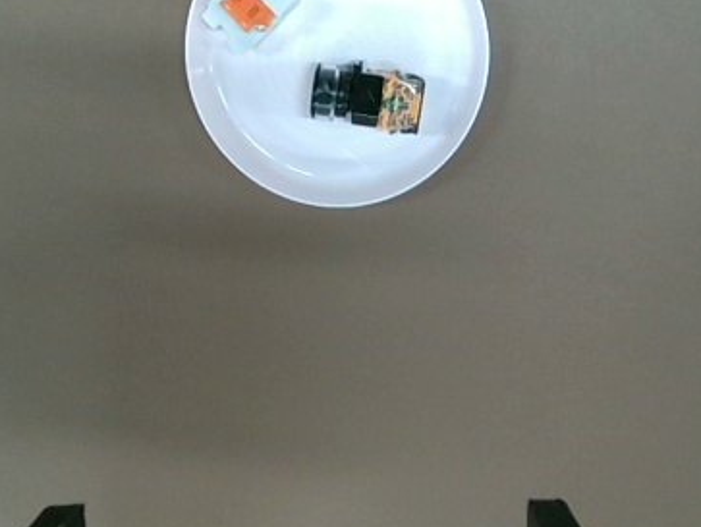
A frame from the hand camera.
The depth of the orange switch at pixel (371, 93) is 17 inches.
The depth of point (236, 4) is 17 inches.
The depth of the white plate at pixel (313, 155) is 19 inches.
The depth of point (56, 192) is 20 inches.
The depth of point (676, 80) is 18 inches.
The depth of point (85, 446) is 23 inches.
